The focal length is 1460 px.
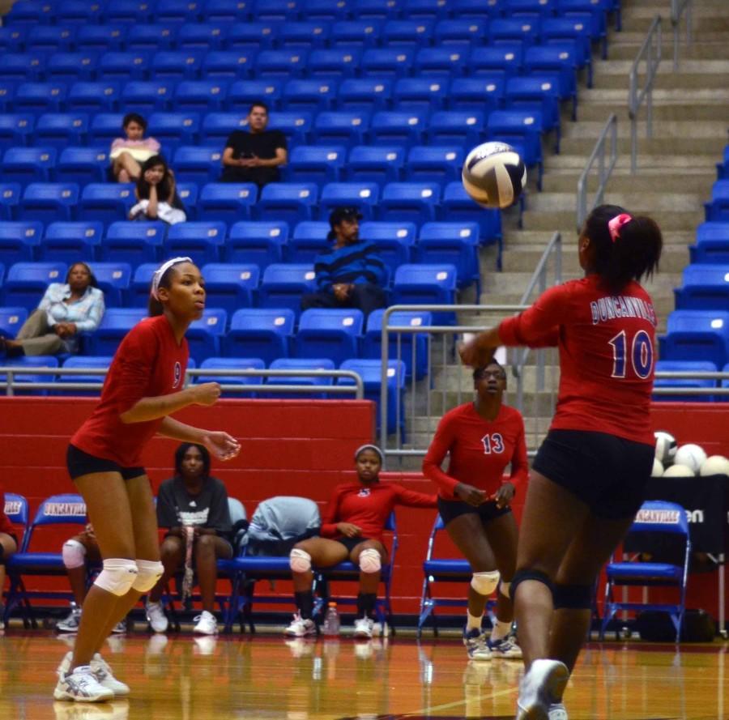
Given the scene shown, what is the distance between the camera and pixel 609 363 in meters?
5.33

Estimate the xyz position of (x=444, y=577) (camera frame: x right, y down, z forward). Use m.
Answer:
(0.60, 1.63, 10.97)

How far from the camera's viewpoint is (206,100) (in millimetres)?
17672

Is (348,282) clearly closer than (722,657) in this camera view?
No

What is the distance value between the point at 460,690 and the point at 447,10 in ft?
42.4

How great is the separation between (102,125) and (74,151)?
2.36 ft

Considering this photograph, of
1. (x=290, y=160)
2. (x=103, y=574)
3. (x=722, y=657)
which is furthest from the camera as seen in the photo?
(x=290, y=160)

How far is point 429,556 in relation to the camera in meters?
11.0

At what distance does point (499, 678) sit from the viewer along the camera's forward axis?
8.04 m

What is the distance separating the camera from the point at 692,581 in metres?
11.2

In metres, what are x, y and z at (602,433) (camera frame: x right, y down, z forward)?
(0.85, 0.26, 5.23)

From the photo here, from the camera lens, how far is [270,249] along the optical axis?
14.2 m

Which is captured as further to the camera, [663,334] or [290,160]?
[290,160]

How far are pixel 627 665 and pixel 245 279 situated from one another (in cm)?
614

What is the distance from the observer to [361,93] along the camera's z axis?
17109mm

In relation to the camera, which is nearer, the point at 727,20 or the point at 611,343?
the point at 611,343

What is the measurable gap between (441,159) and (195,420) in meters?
4.72

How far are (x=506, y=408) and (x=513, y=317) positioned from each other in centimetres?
434

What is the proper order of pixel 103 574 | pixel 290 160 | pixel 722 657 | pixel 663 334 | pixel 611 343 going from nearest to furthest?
1. pixel 611 343
2. pixel 103 574
3. pixel 722 657
4. pixel 663 334
5. pixel 290 160

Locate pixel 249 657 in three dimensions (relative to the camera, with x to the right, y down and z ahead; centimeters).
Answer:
(-71, 183, 902)

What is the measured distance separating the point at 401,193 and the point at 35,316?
389 cm

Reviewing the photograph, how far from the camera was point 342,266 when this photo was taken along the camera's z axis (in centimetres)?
1298

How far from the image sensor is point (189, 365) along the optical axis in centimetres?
1262
